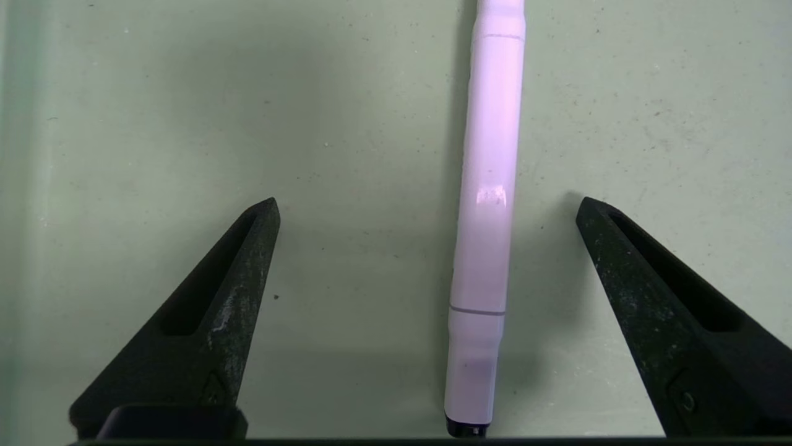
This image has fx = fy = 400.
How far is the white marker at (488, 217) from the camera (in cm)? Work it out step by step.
Actual span ≈ 1.4 cm
Opposite edges: (459, 215), (511, 219)
Span in the image = sqrt((511 - 459)^2 + (219 - 215)^2) = 52 px
Depth = focal length * actual span / span in the image = 400 * 1.4 / 52 = 10.8 cm
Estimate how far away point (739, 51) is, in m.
0.110
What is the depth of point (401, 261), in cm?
11.7
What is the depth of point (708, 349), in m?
0.069
